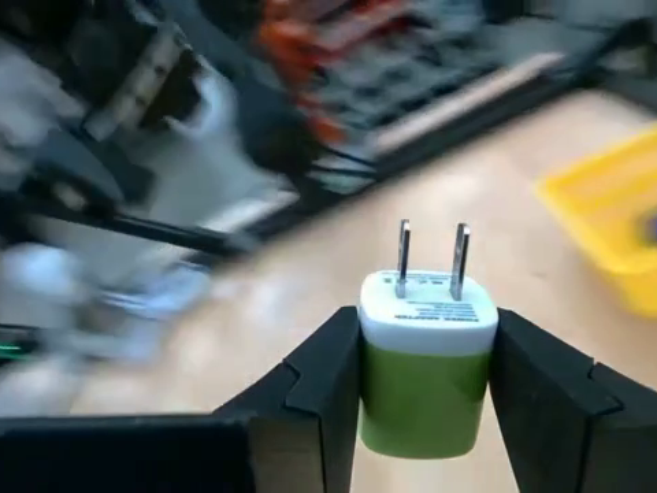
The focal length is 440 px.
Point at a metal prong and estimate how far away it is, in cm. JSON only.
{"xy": [456, 292], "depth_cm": 9.7}
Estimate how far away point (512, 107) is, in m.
0.525
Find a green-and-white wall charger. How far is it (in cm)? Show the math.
Position in the image: (426, 310)
Opposite edges: (366, 339), (493, 339)
Size in the image = 493 - 366 = 127 px
Real size ≈ 2.5 cm
Depth = focal length × real size / size in the image = 440 × 2.5 / 127 = 8.7 cm
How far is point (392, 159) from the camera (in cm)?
58.1
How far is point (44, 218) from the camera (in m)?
0.565
